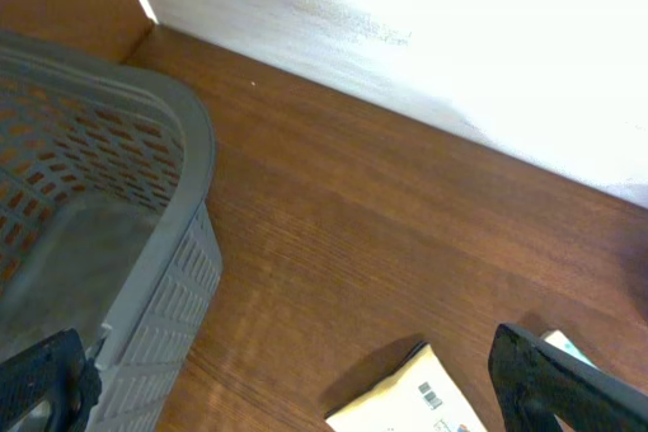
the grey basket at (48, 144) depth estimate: 43 centimeters
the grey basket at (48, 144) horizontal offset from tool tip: left by 26 centimeters
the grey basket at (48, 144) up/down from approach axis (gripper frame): down by 6 centimeters
